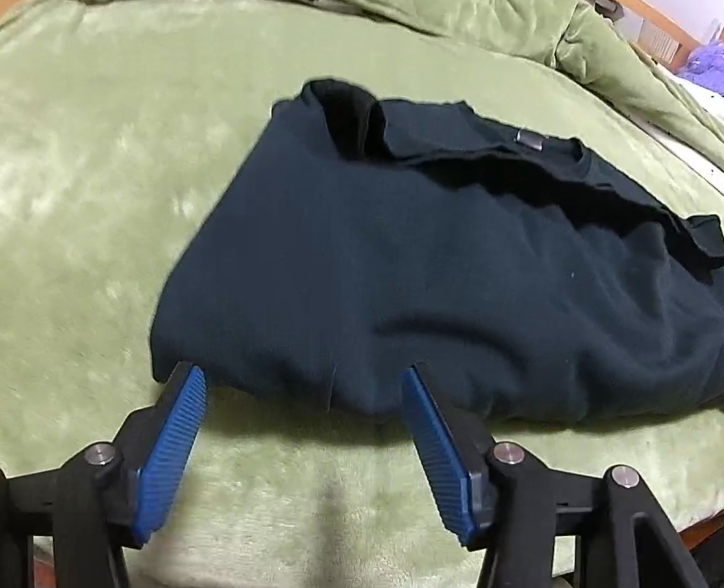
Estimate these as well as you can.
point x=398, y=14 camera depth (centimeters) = 59
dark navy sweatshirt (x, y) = x=462, y=268
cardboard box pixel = Not in the image.
